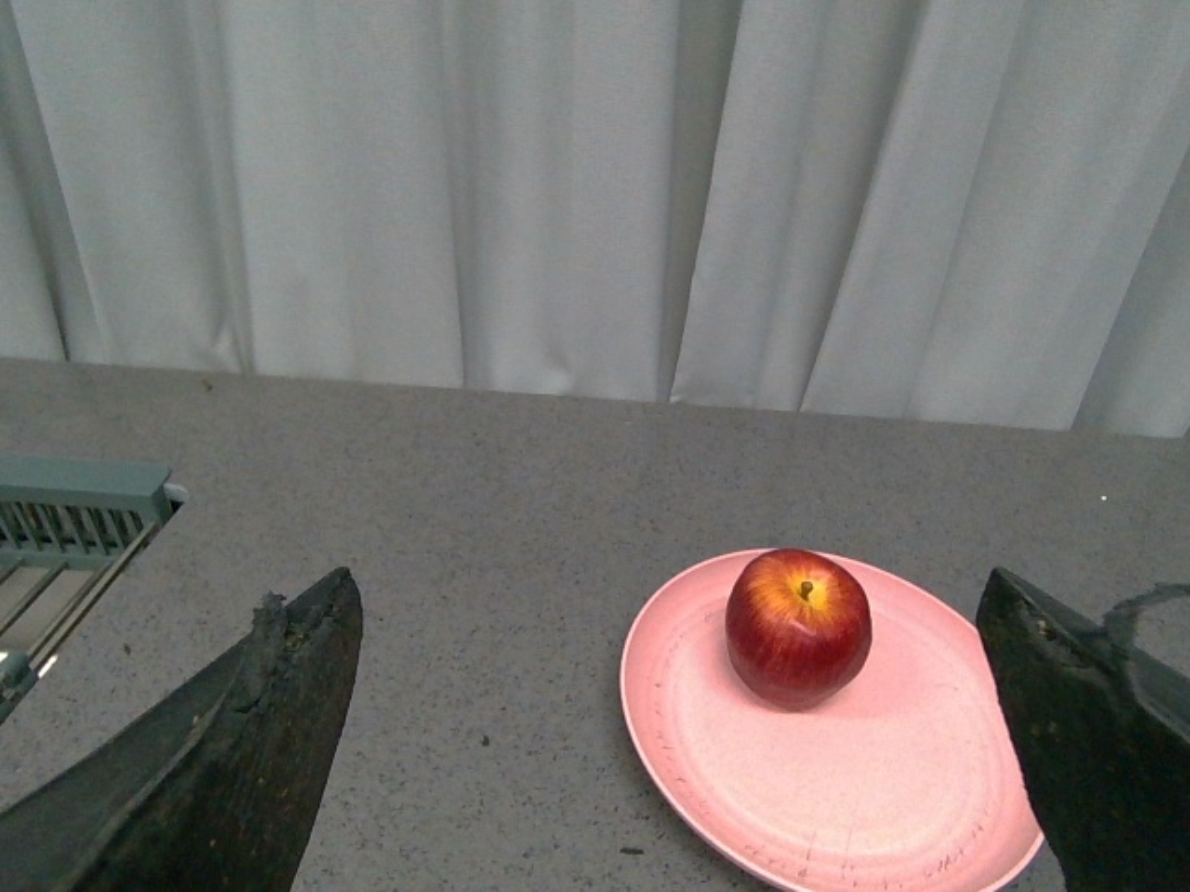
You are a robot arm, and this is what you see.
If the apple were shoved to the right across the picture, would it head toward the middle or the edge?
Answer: the edge
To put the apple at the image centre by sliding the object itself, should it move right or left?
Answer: left
